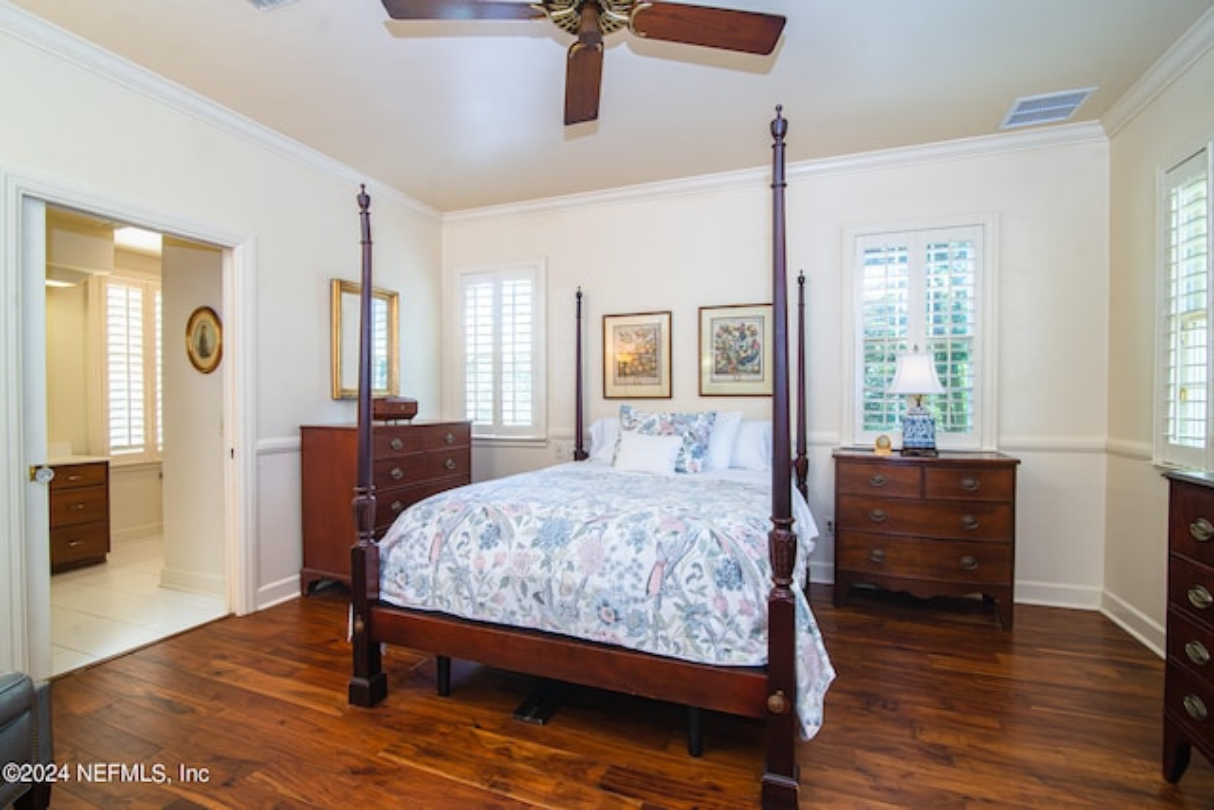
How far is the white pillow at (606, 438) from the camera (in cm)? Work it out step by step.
Edge pixels: (608, 416), (598, 460)
Real size ≈ 32.8 cm
Size in pixels = sqrt((608 - 598)^2 + (460 - 416)^2) = 45 px
Focal length ≈ 570 px
Distance from the camera = focal length * real size / size in pixels = 570 * 32.8 / 45 = 415.5 cm
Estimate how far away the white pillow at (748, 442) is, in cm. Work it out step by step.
Edge pixels: (751, 420), (751, 471)
Real size ≈ 32.5 cm
Size in pixels = 471 - 420 = 51 px
Distance from the camera = focal length * real size / size in pixels = 570 * 32.5 / 51 = 363.2 cm
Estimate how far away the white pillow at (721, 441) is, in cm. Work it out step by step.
Edge pixels: (729, 412), (714, 471)
Real size ≈ 39.2 cm
Size in pixels = sqrt((729 - 714)^2 + (471 - 412)^2) = 61 px
Distance from the camera = focal length * real size / size in pixels = 570 * 39.2 / 61 = 366.3 cm
